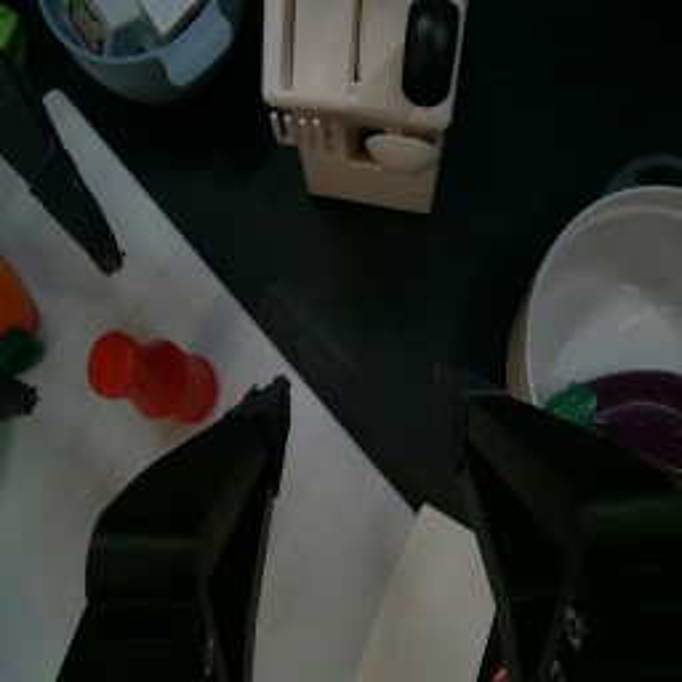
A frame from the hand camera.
Relative to the camera, is the white bowl located at (574, 307) nearer than point (459, 424)? Answer in JSON.
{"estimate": false}
Depth reading at point (350, 246) (inches)? Answer in JSON.
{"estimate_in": 10.5}
Check if point (488, 222) is closer to camera than point (563, 488). Answer in JSON.
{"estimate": false}
Does point (321, 315) lie farther from the camera than point (67, 81)? Answer in JSON.
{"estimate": false}
So how far is point (563, 488) from the white bowl located at (574, 307) (inches)? Answer in JSON.
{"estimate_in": 7.6}
Tell me the distance from the camera to point (315, 350). Measure in inches. Answer in JSON.
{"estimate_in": 10.1}
